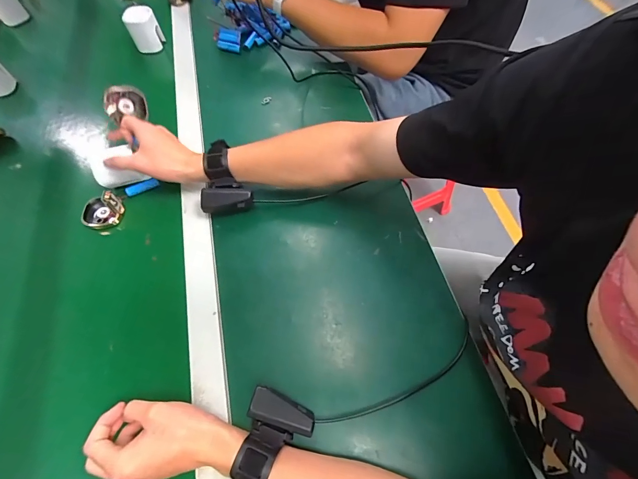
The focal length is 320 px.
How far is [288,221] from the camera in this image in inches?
19.19

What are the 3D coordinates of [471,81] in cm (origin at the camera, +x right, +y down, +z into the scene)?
(33.5, -34.8, 71.6)

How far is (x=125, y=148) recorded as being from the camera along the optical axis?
0.492m

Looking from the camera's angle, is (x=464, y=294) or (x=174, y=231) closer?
(x=174, y=231)

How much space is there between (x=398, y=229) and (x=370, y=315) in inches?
5.42

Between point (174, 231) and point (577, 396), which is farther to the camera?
point (174, 231)

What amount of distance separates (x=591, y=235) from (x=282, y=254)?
0.338 m

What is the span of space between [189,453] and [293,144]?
1.165 ft

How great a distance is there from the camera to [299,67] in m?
0.649

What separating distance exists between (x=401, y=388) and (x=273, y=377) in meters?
0.148

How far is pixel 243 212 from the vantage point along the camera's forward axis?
19.48 inches

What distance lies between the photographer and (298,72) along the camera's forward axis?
64.7 cm

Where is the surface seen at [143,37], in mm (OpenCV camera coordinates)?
(-369, -423, 682)

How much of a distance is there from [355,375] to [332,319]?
0.070 m

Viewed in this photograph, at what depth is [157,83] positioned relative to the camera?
2.547 feet

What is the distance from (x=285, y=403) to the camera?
335 mm

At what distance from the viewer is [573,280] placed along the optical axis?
21.7cm

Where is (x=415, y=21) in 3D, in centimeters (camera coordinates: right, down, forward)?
(15.9, -36.2, 53.8)

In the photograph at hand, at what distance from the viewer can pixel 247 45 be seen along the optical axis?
69.1 cm

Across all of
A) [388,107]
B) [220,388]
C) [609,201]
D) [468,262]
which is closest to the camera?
[609,201]

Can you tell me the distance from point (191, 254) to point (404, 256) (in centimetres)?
30.0

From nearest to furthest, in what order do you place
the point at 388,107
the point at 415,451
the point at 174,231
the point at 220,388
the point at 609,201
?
the point at 609,201, the point at 415,451, the point at 220,388, the point at 174,231, the point at 388,107

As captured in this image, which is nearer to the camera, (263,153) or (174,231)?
(263,153)
